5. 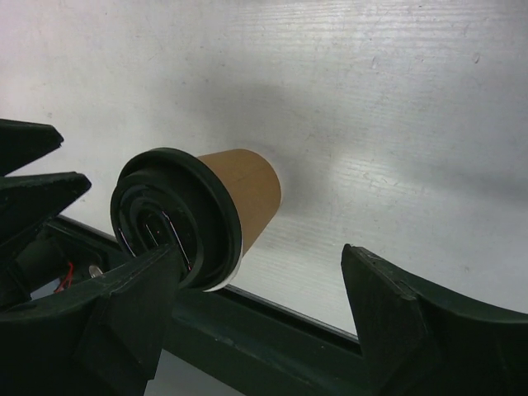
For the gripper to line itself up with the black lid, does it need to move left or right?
Left.
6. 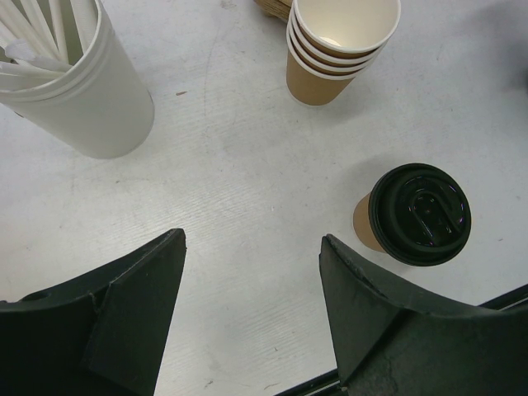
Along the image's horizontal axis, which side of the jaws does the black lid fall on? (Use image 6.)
Right.
